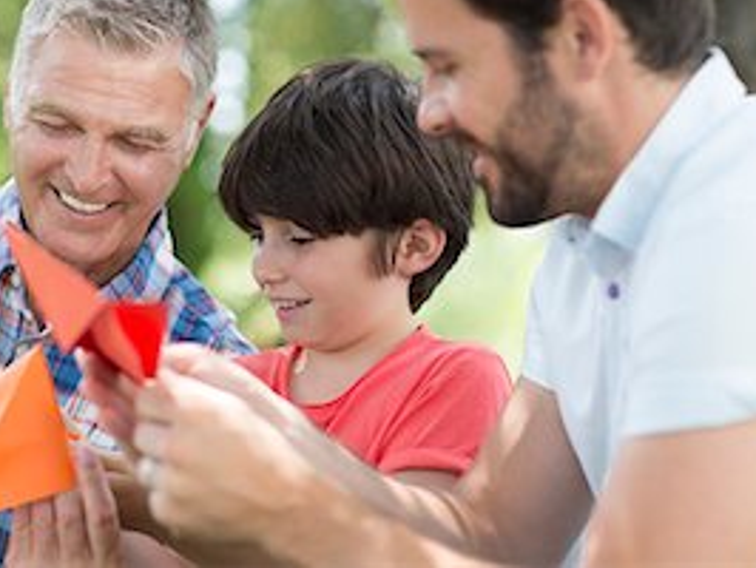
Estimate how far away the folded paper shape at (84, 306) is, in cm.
224.2
